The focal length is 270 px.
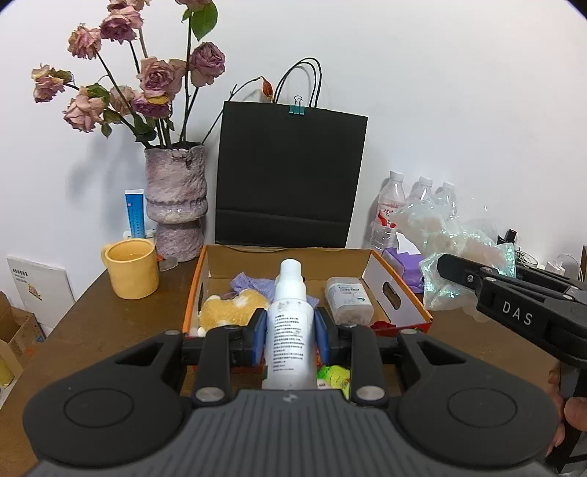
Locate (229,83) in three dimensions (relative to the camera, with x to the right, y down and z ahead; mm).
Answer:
(-132, -349, 500)

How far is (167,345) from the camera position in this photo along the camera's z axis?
83 mm

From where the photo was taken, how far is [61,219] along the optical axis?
0.622m

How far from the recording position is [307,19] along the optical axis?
1.428ft

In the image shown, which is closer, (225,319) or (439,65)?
(225,319)

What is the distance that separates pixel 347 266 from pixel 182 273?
1.099ft

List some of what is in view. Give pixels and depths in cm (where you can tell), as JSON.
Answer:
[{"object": "black paper bag", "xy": [290, 180], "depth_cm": 47.8}, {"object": "purple cloth", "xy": [250, 284]}, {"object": "small clear container", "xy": [347, 301]}, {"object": "white spray bottle", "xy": [290, 330], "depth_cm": 13.0}, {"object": "yellow mug", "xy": [132, 273], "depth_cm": 40.4}, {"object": "orange cardboard box", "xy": [402, 284], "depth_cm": 43.2}]

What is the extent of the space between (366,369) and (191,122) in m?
0.607

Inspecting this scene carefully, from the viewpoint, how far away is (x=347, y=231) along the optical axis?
517 mm

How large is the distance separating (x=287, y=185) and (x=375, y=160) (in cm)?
23.5

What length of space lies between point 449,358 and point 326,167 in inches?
17.00

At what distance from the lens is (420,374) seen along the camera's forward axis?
2.54 inches

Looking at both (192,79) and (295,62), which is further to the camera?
(295,62)

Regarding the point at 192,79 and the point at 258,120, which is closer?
the point at 192,79

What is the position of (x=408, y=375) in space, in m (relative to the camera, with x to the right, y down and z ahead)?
(0.037, 0.041, 0.075)

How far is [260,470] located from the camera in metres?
0.037

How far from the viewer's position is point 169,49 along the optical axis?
45.2 cm

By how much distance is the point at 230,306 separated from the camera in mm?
364
